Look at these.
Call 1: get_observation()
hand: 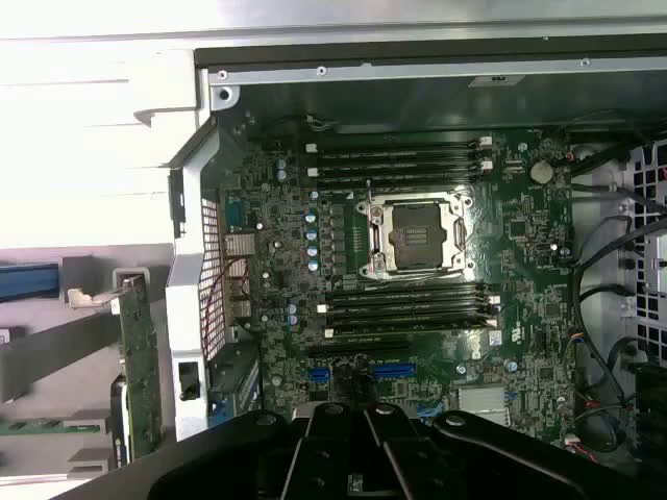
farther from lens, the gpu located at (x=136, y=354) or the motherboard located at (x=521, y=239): the motherboard
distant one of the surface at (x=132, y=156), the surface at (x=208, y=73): the surface at (x=132, y=156)
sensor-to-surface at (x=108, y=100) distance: 0.36 metres
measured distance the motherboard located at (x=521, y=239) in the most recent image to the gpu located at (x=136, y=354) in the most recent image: 0.33 metres
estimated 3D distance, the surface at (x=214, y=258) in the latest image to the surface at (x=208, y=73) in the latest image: 0.14 metres
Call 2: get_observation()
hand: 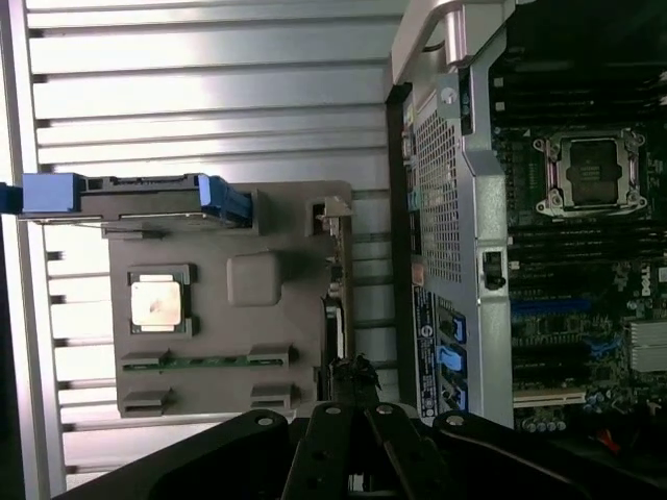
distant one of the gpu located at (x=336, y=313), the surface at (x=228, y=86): the surface at (x=228, y=86)
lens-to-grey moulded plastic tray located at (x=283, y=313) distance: 0.37 metres
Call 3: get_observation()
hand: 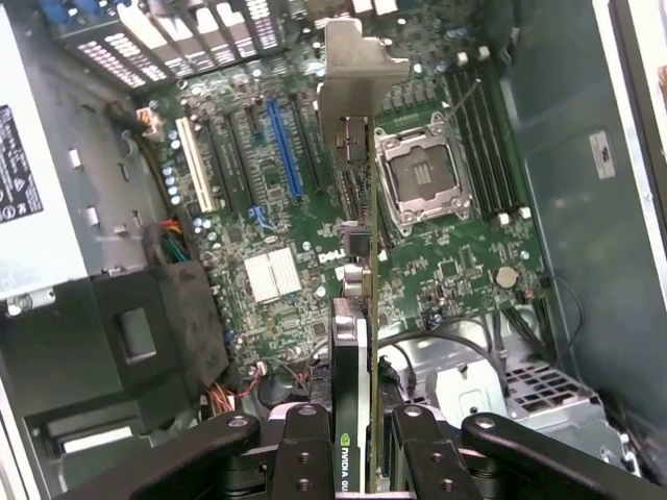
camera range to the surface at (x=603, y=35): 0.23 metres
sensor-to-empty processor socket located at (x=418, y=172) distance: 0.38 metres
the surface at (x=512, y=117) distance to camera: 0.38 metres
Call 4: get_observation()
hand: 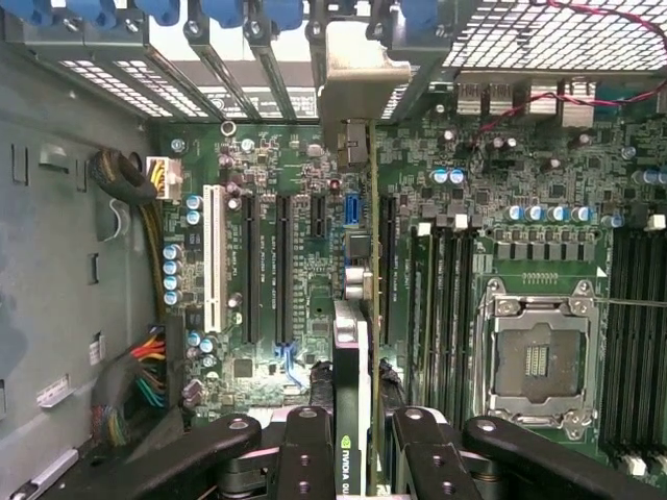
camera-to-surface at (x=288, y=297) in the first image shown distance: 0.36 metres
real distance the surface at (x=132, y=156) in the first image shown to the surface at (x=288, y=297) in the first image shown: 0.19 metres
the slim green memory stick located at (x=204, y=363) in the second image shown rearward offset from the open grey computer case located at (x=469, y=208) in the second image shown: 0.14 metres
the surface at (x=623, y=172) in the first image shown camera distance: 0.38 metres
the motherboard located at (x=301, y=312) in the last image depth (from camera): 0.25 metres
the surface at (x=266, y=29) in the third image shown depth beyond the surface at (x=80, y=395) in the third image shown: 0.09 metres
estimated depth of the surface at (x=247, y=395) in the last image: 0.26 metres
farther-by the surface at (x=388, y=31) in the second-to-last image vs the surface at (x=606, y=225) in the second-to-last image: 0.09 metres
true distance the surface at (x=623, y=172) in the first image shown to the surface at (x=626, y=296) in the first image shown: 0.12 metres
